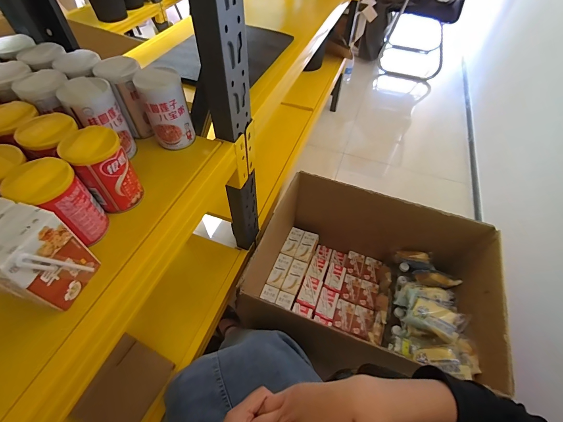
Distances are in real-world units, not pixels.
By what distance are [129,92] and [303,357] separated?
1.885 ft

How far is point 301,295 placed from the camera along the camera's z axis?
3.051ft

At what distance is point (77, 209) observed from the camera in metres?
0.322

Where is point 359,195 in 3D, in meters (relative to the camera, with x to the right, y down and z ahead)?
(0.252, -0.051, 0.907)

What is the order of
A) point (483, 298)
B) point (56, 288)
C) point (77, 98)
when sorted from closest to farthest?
1. point (56, 288)
2. point (77, 98)
3. point (483, 298)

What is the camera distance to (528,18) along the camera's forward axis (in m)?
1.314

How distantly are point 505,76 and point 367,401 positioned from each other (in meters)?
1.729

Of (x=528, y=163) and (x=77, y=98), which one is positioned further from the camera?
(x=528, y=163)

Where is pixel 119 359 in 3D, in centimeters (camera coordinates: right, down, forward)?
(-35.7, 32.7, 61.7)

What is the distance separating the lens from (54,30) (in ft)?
1.728

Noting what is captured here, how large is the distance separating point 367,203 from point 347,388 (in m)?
0.736

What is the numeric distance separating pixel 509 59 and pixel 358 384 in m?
1.759

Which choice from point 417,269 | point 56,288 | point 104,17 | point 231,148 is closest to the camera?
point 56,288

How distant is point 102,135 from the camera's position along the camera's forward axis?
1.112 ft

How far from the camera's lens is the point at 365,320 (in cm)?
96.8

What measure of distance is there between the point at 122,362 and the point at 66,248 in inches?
17.94

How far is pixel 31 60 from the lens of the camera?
42.6cm

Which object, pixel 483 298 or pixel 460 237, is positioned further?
pixel 460 237

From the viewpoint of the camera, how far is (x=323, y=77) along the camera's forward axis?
58.47 inches

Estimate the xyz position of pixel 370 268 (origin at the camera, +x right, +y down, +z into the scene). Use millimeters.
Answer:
(344, 221, 1084)

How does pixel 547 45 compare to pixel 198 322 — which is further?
pixel 547 45

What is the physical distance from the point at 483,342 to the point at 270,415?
637 millimetres

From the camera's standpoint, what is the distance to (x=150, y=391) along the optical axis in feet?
2.011
